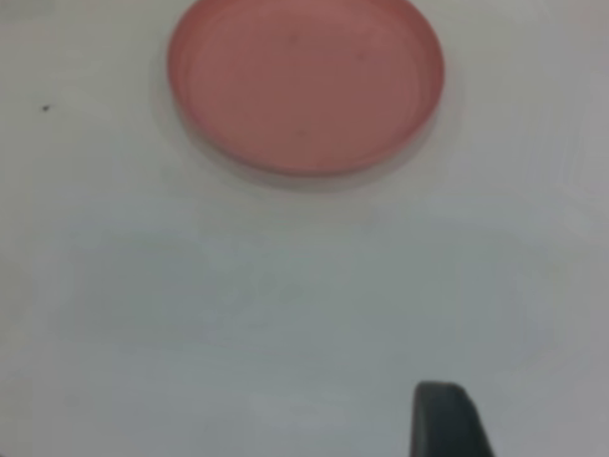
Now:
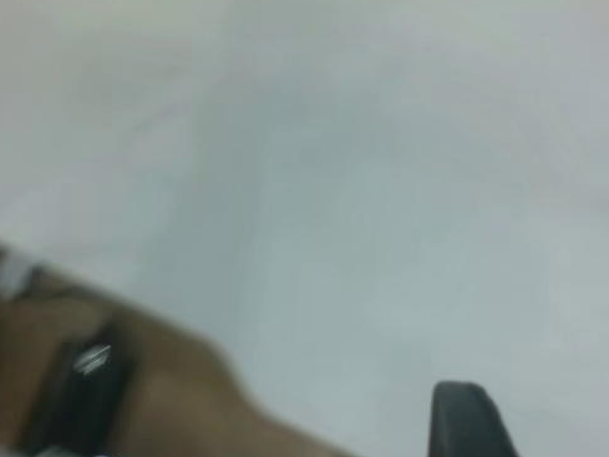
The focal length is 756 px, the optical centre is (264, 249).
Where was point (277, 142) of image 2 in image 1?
[68, 241]
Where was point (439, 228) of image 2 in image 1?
[231, 301]
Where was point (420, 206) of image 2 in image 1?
[212, 284]
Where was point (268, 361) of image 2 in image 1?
[72, 454]
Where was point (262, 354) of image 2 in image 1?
[64, 448]
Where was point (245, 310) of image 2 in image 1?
[44, 406]
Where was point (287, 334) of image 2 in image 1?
[90, 423]
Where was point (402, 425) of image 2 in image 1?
out of view
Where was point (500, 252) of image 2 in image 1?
[289, 316]
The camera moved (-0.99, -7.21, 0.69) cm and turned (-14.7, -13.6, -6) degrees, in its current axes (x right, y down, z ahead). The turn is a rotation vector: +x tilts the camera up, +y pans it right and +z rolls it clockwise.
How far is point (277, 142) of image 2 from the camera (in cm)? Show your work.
Match in image 1: (68, 241)
Lens distortion: small
Corrected for the turn = (68, 241) rotated by (14.7, 13.6, 6) degrees = (261, 34)
Parallax in y = 34 - 142 = -108 px
Pixels from centre = 34 - 249 = -215 px
Depth = (focal length · move down - pixels from centre · move ahead) / parallax = (756 · (-7.21) - (-215) · 0.69) / (-108) = (-5450.76 - (-148.35)) / (-108) = -5302.41 / (-108) = 49.1 cm
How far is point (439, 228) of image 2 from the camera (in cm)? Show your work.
Match in image 1: (231, 301)
Lens distortion: small
Corrected for the turn = (231, 301) rotated by (14.7, 13.6, 6) degrees = (419, 110)
Parallax in y = 110 - 228 = -118 px
Pixels from centre = 110 - 249 = -139 px
Depth = (focal length · move down - pixels from centre · move ahead) / parallax = (756 · (-7.21) - (-139) · 0.69) / (-118) = (-5450.76 - (-95.91)) / (-118) = -5354.85 / (-118) = 45.4 cm
